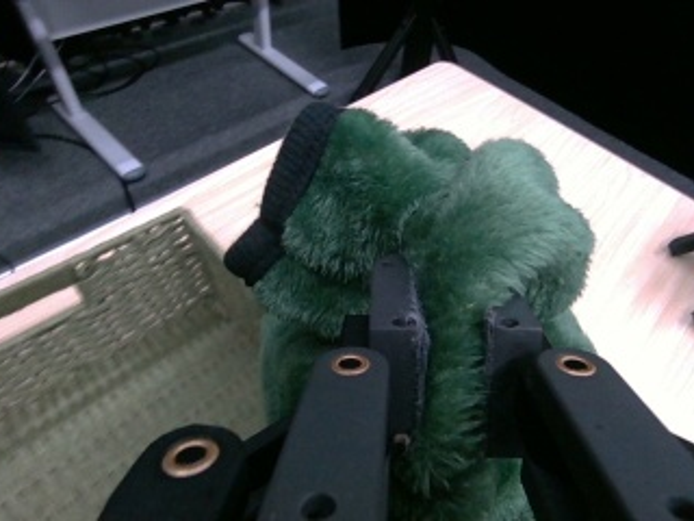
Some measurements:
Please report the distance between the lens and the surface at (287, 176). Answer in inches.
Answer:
Roughly 5.1 inches.
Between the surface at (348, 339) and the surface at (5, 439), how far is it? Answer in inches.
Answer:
It comes to 15.4 inches.
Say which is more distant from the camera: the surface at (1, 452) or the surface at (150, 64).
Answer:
I'd go with the surface at (150, 64).
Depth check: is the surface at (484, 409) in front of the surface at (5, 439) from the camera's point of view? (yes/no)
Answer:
yes
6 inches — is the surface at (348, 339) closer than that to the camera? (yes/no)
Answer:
yes
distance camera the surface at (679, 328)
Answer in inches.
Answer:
Close to 18.0 inches.
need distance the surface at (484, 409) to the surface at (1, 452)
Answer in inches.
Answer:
Just about 16.0 inches.
